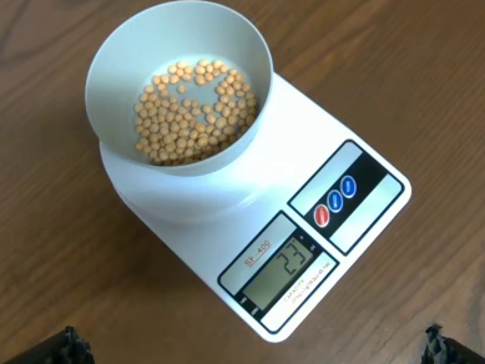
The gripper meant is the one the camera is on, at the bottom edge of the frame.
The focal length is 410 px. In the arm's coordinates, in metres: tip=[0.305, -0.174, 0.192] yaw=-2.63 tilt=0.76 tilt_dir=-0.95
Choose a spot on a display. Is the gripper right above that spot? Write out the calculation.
Display: at (282, 269)
Spot straight below the gripper: (285, 345)
Offset right in the picture ~ 0.000 m
Offset up in the picture ~ 0.051 m
Picture right, in the arm's axes = (cos(yaw), sin(yaw)) = (cos(-2.63), sin(-2.63)) = (-0.872, -0.490)
Picture up, in the arm's axes = (-sin(yaw), cos(yaw)) = (0.490, -0.872)
Move = offset right * picture right + offset up * picture up = 0.000 * (-0.872, -0.490) + 0.051 * (0.490, -0.872) = (0.025, -0.044) m
Goal = tip + move = (0.305, -0.174) + (0.025, -0.044) = (0.330, -0.218) m
Distance to move = sqrt(0.025**2 + (-0.044)**2) = 0.051 m
Lined up (within 0.02 m)? 0.051 >= 0.02, so no
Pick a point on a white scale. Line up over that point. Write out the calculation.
White scale: at (271, 222)
Spot straight below the gripper: (285, 345)
Offset right in the picture ~ -0.008 m
Offset up in the picture ~ 0.084 m
Picture right, in the arm's axes = (cos(yaw), sin(yaw)) = (cos(-2.63), sin(-2.63)) = (-0.872, -0.490)
Picture up, in the arm's axes = (-sin(yaw), cos(yaw)) = (0.490, -0.872)
Move = offset right * picture right + offset up * picture up = -0.008 * (-0.872, -0.490) + 0.084 * (0.490, -0.872) = (0.048, -0.069) m
Goal = tip + move = (0.305, -0.174) + (0.048, -0.069) = (0.353, -0.243) m
Distance to move = sqrt(0.048**2 + (-0.069)**2) = 0.084 m
Lined up to begin with (within 0.02 m)? 0.084 >= 0.02, so no
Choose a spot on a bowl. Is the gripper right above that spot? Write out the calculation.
Bowl: at (185, 30)
Spot straight below the gripper: (285, 345)
Offset right in the picture ~ -0.064 m
Offset up in the picture ~ 0.210 m
Picture right, in the arm's axes = (cos(yaw), sin(yaw)) = (cos(-2.63), sin(-2.63)) = (-0.872, -0.490)
Picture up, in the arm's axes = (-sin(yaw), cos(yaw)) = (0.490, -0.872)
Move = offset right * picture right + offset up * picture up = -0.064 * (-0.872, -0.490) + 0.210 * (0.490, -0.872) = (0.159, -0.152) m
Goal = tip + move = (0.305, -0.174) + (0.159, -0.152) = (0.464, -0.326) m
Distance to move = sqrt(0.159**2 + (-0.152)**2) = 0.220 m
Lined up (within 0.02 m)? 0.220 >= 0.02, so no
